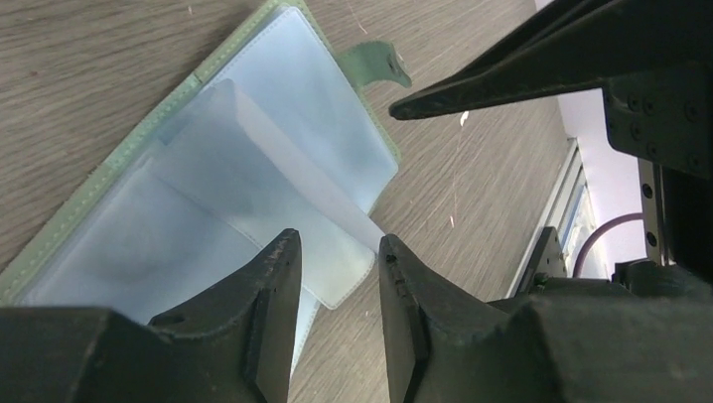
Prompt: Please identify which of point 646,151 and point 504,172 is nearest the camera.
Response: Point 646,151.

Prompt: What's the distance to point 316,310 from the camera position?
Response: About 18.3 cm.

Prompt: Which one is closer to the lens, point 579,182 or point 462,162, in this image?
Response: Point 462,162.

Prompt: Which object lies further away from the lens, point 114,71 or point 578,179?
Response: Point 578,179.

